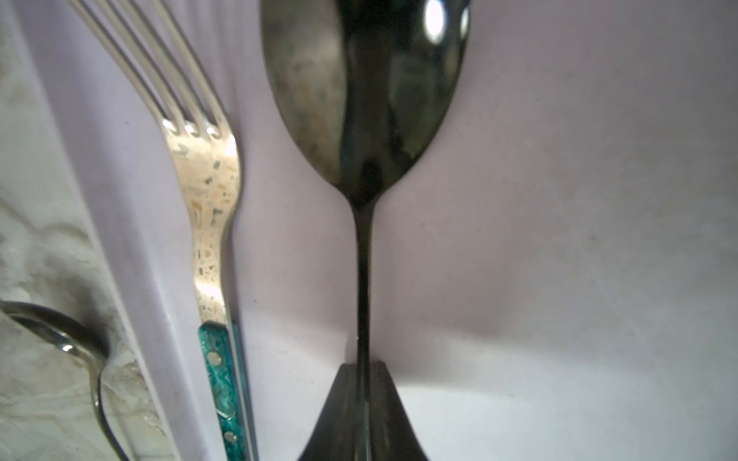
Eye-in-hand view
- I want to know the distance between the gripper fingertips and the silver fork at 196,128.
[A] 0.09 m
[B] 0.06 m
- [A] 0.09 m
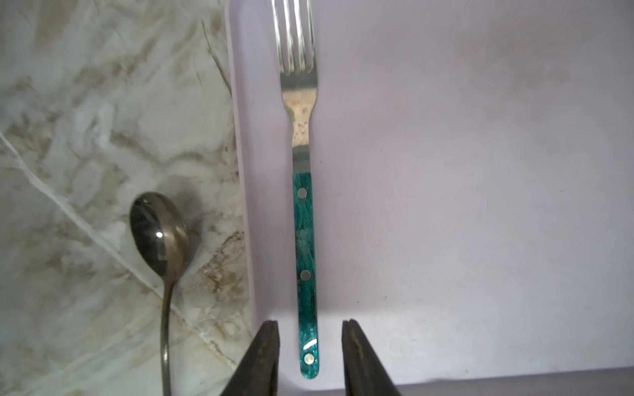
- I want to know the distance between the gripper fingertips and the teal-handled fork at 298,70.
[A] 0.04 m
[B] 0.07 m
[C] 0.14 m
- [C] 0.14 m
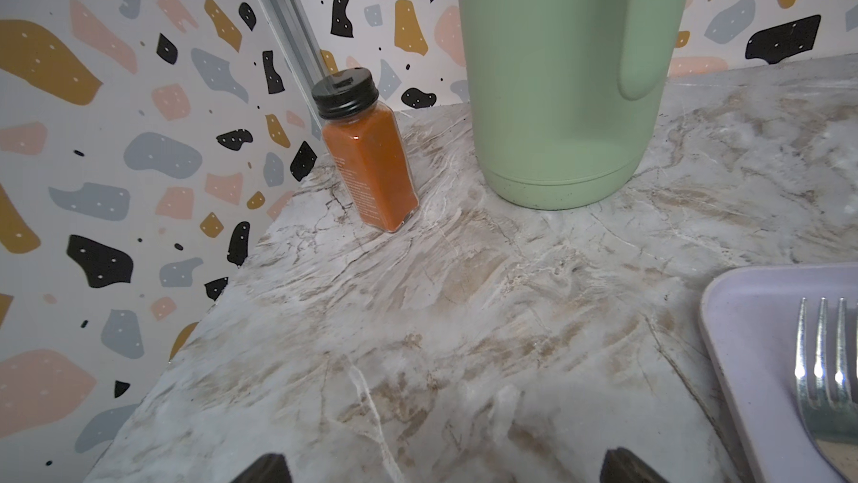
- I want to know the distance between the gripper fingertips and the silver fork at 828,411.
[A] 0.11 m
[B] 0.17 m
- [B] 0.17 m
